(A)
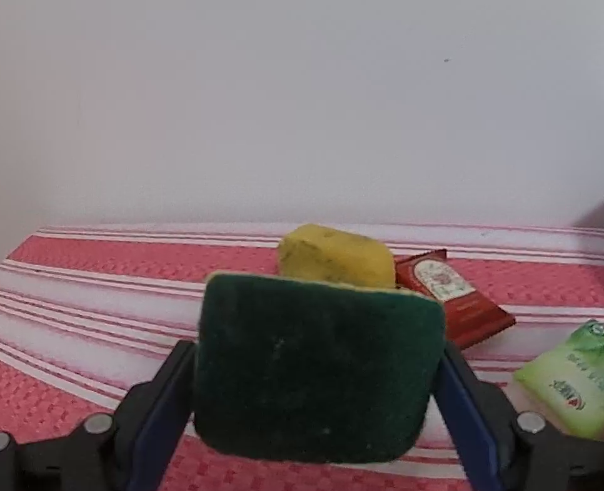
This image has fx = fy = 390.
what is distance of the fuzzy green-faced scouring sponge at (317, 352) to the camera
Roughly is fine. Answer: It's about 9 centimeters away.
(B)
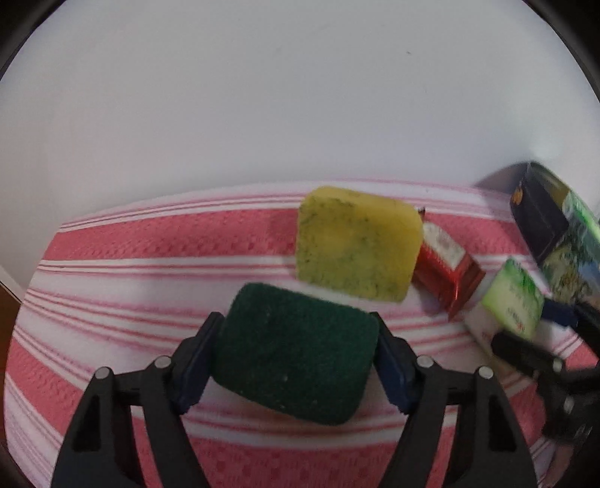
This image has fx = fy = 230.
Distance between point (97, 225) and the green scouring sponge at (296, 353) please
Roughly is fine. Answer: approx 29 centimeters
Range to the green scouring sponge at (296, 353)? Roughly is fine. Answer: The camera is 9 centimeters from the green scouring sponge at (296, 353).
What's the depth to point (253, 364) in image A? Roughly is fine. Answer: Its depth is about 9 centimeters.
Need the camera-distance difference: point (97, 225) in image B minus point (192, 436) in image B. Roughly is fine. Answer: Around 12 centimeters, I think.
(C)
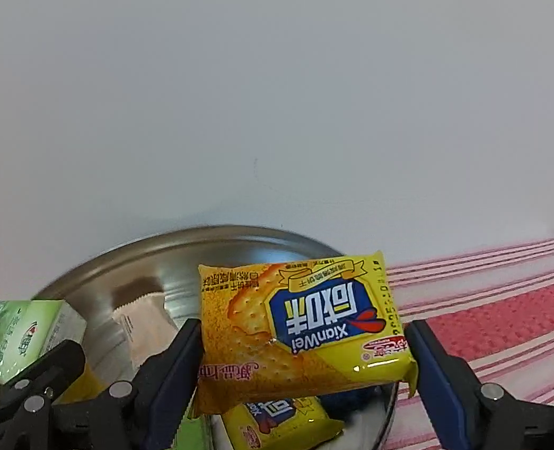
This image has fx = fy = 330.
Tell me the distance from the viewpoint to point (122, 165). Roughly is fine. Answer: 26 centimeters or so.
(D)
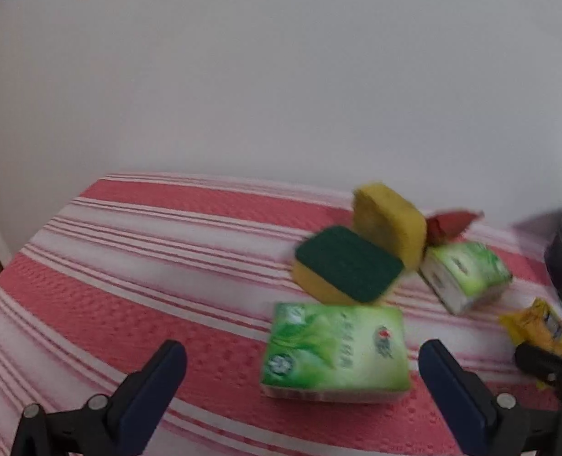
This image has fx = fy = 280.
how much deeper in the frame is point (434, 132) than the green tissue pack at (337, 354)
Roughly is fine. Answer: Looks like 14 centimeters.
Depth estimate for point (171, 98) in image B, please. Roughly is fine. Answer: Close to 15 centimeters.
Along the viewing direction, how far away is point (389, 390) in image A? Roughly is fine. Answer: Looks like 9 centimeters.
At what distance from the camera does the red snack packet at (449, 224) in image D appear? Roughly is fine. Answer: Around 19 centimeters.
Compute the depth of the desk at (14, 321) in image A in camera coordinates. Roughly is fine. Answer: About 26 centimeters.
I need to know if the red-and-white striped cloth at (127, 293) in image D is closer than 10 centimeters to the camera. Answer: No
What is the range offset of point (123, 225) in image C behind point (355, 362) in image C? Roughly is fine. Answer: Around 19 centimeters, I think.
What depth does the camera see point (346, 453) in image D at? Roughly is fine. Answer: 10 centimeters.
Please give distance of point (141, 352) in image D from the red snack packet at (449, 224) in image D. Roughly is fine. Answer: 23 centimeters
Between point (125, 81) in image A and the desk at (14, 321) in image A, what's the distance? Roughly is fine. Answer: approx 24 centimeters
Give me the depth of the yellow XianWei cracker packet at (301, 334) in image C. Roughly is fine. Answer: Its depth is about 10 centimeters.
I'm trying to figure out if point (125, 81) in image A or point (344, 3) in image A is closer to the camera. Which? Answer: Point (344, 3) in image A is nearer.
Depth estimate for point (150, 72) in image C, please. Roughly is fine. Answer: Estimated at 22 centimeters.
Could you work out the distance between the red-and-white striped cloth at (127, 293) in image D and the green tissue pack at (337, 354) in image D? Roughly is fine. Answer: It comes to 16 centimeters.
